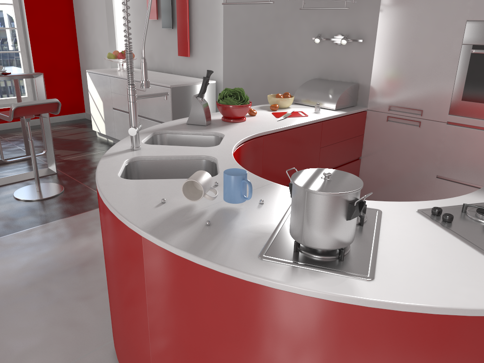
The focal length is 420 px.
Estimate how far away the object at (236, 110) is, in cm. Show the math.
Edges: (216, 104), (251, 103)
Physical size ≈ 22.8 cm
Size in the image = √((251 - 216)² + (104 - 103)²) = 35 px
Depth = focal length × physical size / size in the image = 420 × 22.8 / 35 = 273.6 cm
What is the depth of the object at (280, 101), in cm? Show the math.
Edges: (267, 98), (293, 100)
Physical size ≈ 19.9 cm
Size in the image = √((293 - 267)² + (100 - 98)²) = 26 px
Depth = focal length × physical size / size in the image = 420 × 19.9 / 26 = 321.5 cm
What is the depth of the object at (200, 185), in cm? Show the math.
Edges: (182, 190), (217, 190)
Physical size ≈ 12.0 cm
Size in the image = 217 - 182 = 35 px
Depth = focal length × physical size / size in the image = 420 × 12.0 / 35 = 144.0 cm
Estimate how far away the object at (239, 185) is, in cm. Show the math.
Edges: (237, 168), (237, 203)
Physical size ≈ 12.0 cm
Size in the image = 203 - 168 = 35 px
Depth = focal length × physical size / size in the image = 420 × 12.0 / 35 = 144.0 cm
